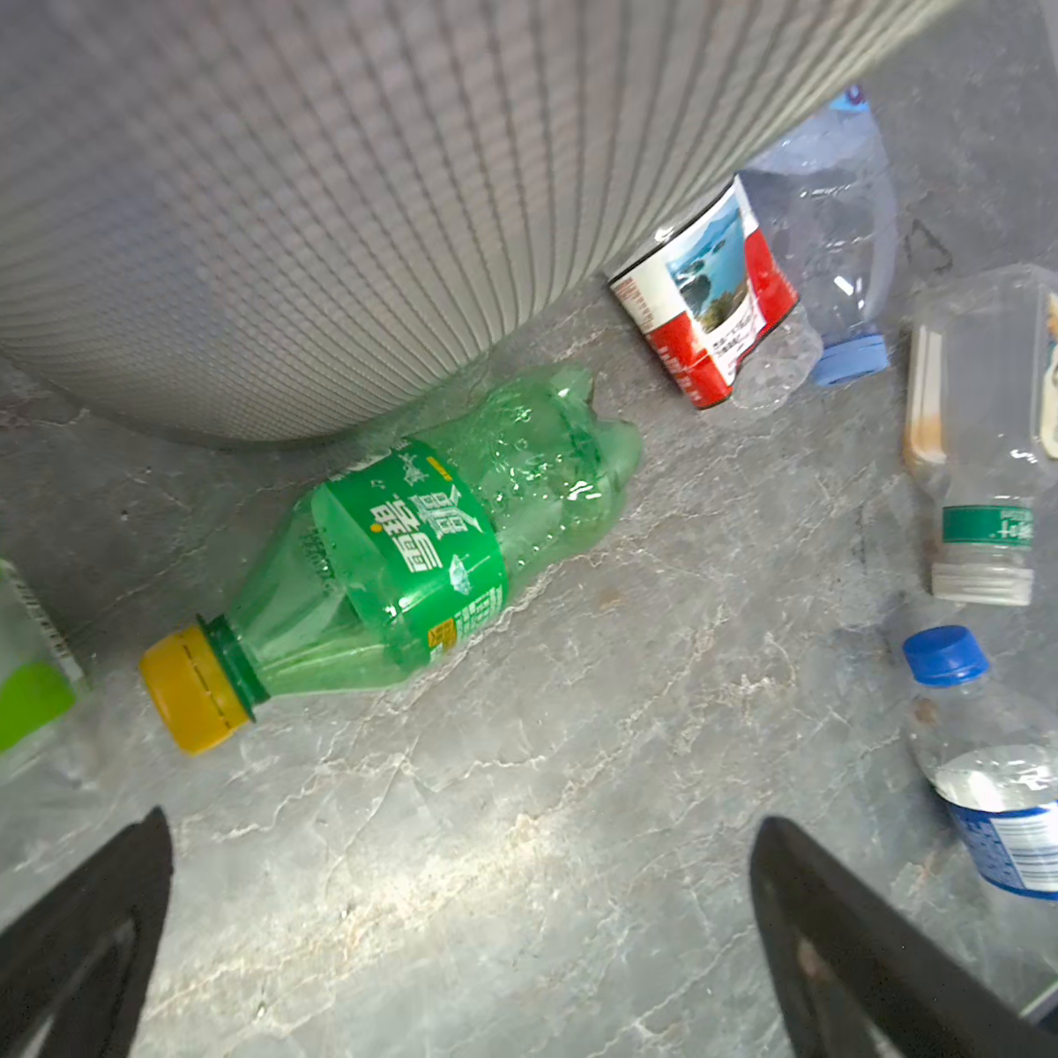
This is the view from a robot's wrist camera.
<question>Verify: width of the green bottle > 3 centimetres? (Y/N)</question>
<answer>Y</answer>
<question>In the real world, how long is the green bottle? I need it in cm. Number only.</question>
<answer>15.5</answer>
